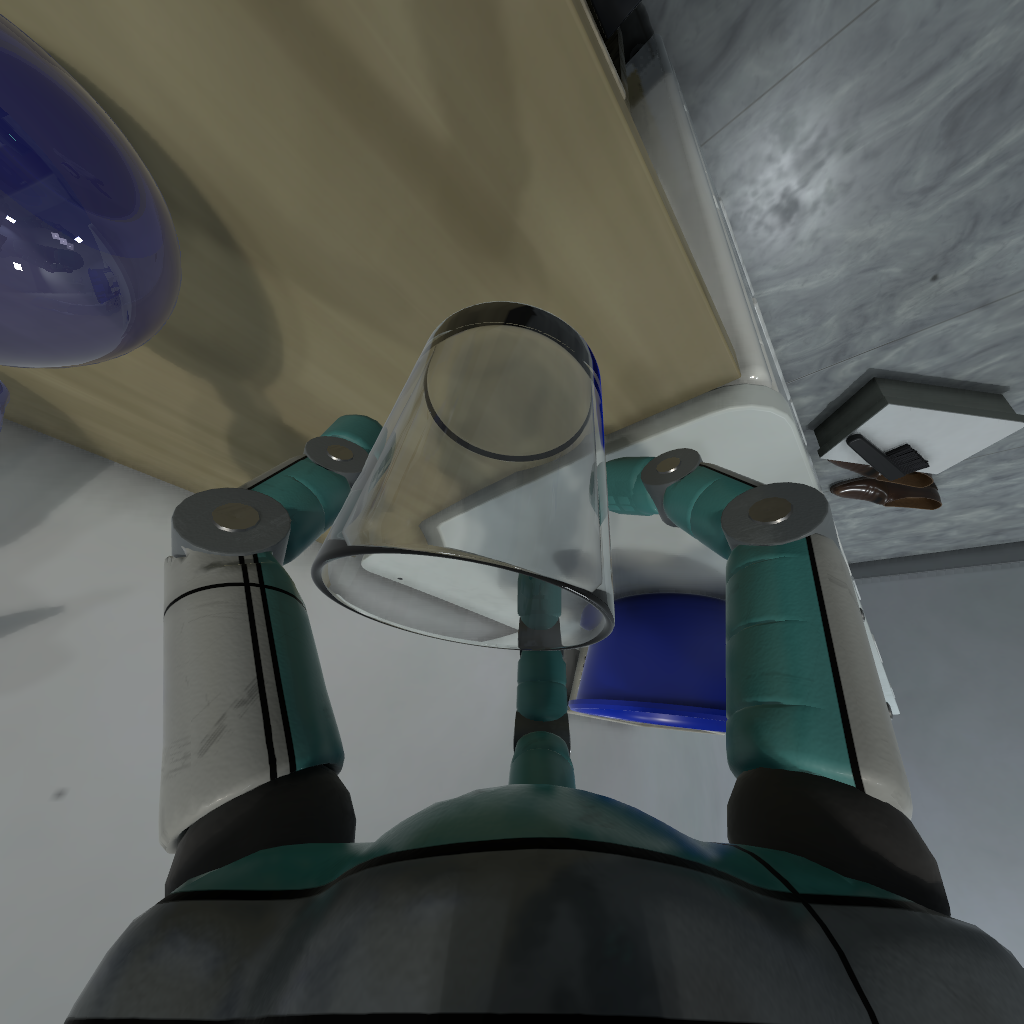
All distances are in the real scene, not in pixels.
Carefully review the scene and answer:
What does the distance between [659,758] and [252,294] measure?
1015 millimetres

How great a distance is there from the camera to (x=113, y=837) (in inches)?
10.04

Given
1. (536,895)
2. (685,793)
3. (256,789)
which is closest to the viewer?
(536,895)

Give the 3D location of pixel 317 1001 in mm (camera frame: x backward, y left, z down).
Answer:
(-21, 11, 27)

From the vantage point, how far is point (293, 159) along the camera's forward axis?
4.63 inches

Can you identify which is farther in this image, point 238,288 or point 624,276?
point 238,288

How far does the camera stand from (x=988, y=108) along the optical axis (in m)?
0.538

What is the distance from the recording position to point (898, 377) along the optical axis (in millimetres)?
916

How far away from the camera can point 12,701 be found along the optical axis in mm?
239

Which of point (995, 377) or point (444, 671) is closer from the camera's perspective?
point (444, 671)

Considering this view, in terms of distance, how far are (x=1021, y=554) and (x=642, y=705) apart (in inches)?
84.86

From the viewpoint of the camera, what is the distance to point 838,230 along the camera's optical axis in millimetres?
680

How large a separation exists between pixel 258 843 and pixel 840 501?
5.926 ft

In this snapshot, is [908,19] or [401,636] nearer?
[401,636]

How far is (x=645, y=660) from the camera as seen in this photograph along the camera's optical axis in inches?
13.15

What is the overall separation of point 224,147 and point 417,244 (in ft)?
0.201

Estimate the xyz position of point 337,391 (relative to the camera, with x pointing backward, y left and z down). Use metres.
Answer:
(-0.203, 0.095, -0.065)

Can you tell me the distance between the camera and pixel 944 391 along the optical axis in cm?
91.3

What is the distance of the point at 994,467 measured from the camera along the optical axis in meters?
1.134

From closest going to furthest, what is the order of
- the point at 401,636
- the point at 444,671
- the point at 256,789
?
the point at 256,789 → the point at 401,636 → the point at 444,671

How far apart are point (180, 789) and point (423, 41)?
15.8cm

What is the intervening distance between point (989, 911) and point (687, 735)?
125.9 centimetres

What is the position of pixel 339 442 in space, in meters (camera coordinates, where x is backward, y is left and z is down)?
(-0.101, 0.047, -0.019)
